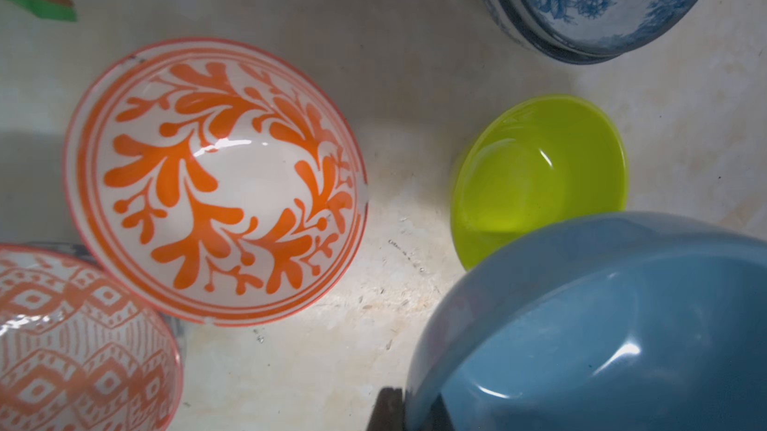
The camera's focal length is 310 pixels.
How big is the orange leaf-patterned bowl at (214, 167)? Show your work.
Physical size ≈ 11.1 cm
Opposite edges: (135, 291), (296, 70)
Size in pixels = √((296 - 135)² + (291 - 70)²) = 273 px
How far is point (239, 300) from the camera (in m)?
0.153
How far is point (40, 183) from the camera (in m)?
0.161
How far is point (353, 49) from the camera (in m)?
0.177
